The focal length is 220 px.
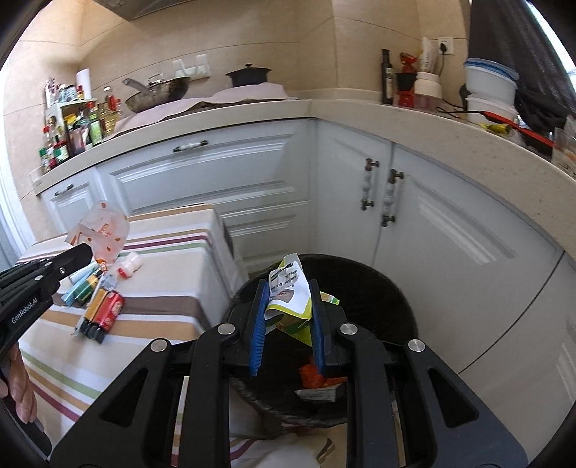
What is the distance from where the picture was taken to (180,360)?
64 millimetres

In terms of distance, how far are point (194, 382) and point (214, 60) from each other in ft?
4.327

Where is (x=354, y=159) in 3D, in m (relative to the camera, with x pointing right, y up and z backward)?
(0.161, 0.179, -0.511)

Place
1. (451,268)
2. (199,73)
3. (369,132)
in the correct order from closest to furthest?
(451,268) → (369,132) → (199,73)

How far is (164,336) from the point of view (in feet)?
0.610

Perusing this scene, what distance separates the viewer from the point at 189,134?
1.965 ft

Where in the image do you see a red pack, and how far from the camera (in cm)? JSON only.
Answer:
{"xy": [109, 311], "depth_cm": 18.5}

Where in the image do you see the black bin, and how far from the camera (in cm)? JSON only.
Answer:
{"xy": [378, 288], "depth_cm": 33.6}

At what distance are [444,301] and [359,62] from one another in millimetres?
831

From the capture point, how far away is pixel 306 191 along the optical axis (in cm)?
82.6

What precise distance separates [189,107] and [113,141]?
0.287m

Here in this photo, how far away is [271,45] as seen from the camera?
0.893 m

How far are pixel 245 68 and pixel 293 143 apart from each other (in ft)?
1.394

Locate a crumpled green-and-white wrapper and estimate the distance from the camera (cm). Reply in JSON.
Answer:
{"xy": [289, 292], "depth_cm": 10.4}

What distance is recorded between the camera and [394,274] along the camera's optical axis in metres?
0.434

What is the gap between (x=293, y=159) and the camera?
0.741m

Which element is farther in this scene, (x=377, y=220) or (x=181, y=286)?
(x=377, y=220)

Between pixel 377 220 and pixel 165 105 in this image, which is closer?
pixel 377 220

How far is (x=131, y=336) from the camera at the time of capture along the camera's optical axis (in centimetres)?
17.9

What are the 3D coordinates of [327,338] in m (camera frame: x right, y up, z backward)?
(0.014, -0.039, -0.075)

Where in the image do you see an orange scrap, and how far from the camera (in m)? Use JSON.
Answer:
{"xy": [311, 374], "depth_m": 0.335}

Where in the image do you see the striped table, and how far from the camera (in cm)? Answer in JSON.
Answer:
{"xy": [172, 288], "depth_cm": 24.4}
